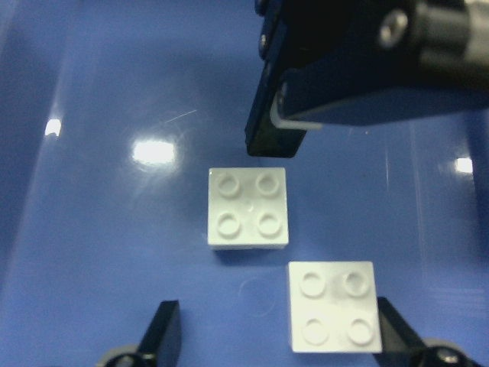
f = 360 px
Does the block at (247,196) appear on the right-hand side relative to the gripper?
no
